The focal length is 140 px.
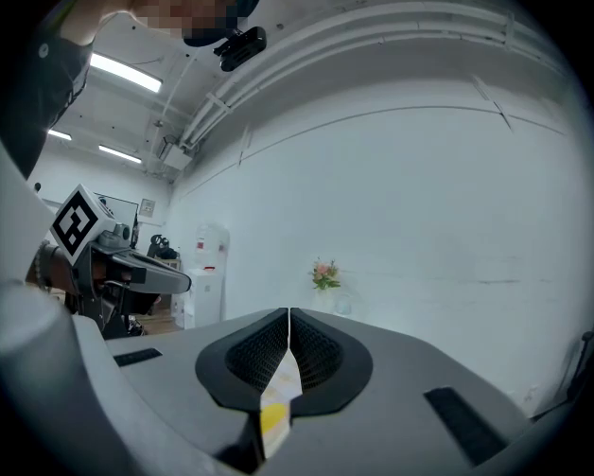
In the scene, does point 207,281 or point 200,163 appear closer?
point 207,281

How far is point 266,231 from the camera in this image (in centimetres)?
105.5

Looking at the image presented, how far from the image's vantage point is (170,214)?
3443 millimetres

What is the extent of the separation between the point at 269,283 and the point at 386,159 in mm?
1063

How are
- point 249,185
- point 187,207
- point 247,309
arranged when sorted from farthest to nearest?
point 187,207 → point 249,185 → point 247,309

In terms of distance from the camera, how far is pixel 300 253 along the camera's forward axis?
868mm

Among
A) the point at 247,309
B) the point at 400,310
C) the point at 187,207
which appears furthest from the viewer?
the point at 187,207

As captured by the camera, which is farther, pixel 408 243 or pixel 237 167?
pixel 237 167

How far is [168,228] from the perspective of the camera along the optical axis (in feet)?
10.84

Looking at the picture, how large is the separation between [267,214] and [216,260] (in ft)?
2.38

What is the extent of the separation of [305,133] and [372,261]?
103.4cm

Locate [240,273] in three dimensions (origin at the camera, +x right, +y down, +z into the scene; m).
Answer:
(-0.486, 0.313, 1.156)

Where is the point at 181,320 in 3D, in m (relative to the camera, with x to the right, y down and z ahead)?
(-1.463, 1.059, 1.338)

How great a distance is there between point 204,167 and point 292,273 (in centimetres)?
274.6

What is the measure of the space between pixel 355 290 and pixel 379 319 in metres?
0.19

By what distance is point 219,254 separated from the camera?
1.30 metres

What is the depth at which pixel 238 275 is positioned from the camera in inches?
45.92

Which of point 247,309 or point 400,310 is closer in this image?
point 400,310

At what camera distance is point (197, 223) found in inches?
75.42

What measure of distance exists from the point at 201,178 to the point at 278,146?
1951mm

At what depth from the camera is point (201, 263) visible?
3.877ft

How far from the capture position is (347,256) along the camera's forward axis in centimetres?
71.2

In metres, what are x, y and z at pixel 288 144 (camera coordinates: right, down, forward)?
(-0.072, -0.792, 1.064)
